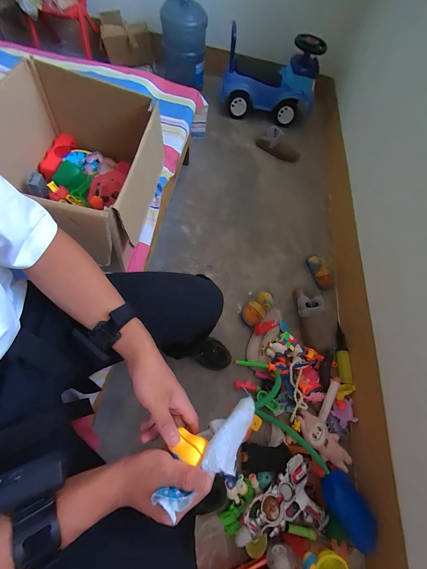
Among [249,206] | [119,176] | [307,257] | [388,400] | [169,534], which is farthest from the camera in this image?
[249,206]

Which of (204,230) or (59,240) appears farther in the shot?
(204,230)

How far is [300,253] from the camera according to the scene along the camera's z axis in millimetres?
1068

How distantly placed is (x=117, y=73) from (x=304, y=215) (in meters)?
1.013

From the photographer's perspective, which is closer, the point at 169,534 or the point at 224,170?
the point at 169,534

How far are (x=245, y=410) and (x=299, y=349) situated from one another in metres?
0.578

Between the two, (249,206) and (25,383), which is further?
(249,206)

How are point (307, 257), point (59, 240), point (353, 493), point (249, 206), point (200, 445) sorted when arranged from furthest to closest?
1. point (249, 206)
2. point (307, 257)
3. point (353, 493)
4. point (59, 240)
5. point (200, 445)

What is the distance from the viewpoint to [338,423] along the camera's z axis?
78.8cm

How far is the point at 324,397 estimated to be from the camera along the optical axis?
0.806 meters

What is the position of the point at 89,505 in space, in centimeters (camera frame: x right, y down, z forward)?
(-13.6, 24.3, 24.9)

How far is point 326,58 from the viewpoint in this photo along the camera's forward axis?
3.901 feet

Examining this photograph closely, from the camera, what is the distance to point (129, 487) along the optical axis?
0.260 metres

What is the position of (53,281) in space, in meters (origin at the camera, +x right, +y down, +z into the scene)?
(-0.221, -0.004, 0.312)

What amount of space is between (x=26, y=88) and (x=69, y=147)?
123 mm

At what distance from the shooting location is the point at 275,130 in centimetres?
132.2

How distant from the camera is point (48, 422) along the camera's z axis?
0.350 m

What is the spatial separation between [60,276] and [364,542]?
0.983 metres

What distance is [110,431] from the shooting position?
0.727 meters

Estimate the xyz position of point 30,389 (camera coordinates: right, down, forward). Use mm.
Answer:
(-262, 150, 325)

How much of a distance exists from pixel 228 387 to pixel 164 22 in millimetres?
1798

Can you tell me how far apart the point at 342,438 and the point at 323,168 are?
1.269 metres

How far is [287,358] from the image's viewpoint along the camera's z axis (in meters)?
0.861
